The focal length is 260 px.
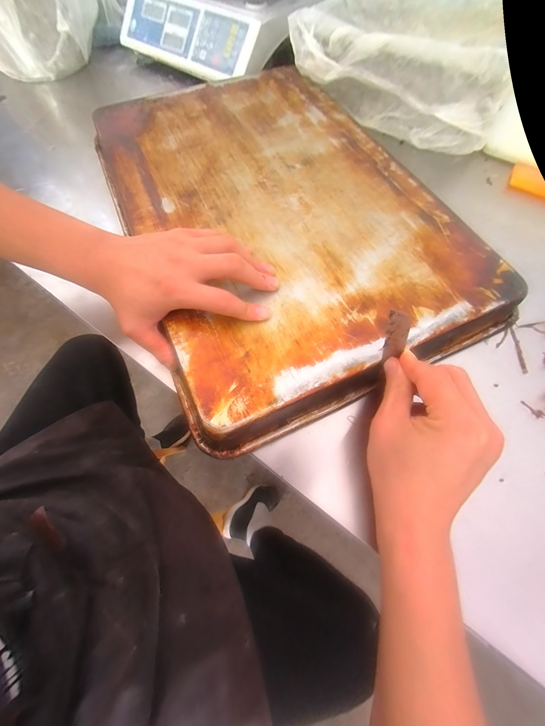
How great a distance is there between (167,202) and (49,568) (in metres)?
0.464

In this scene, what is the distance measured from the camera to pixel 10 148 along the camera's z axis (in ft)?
1.714

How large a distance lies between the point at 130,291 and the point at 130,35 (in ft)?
2.424

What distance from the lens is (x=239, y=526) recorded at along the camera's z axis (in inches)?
31.67

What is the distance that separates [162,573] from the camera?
1.305 ft

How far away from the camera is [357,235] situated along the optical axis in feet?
1.014

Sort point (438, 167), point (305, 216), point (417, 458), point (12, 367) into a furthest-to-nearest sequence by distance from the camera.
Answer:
point (12, 367)
point (438, 167)
point (305, 216)
point (417, 458)

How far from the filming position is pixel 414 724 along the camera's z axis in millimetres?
153

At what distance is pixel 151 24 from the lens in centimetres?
53.9

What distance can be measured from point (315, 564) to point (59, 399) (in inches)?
22.72

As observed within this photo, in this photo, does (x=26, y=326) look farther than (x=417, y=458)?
Yes

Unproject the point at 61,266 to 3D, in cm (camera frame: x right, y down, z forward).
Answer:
(-19.7, -9.0, 24.7)

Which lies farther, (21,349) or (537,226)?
(21,349)

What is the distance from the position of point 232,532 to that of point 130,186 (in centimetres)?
85.2

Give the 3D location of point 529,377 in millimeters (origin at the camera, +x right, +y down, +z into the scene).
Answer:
(283, 15, 291)

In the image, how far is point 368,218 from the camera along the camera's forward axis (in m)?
0.321

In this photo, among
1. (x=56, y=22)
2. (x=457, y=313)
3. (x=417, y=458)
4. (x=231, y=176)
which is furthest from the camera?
(x=56, y=22)

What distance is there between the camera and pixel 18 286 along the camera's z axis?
1.384 metres

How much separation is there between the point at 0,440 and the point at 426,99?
902 millimetres

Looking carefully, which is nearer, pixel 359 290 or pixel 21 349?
pixel 359 290

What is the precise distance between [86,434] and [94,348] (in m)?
0.195

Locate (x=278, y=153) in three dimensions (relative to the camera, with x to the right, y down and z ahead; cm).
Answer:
(0.8, -29.9, 37.7)

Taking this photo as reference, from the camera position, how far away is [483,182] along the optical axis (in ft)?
1.395
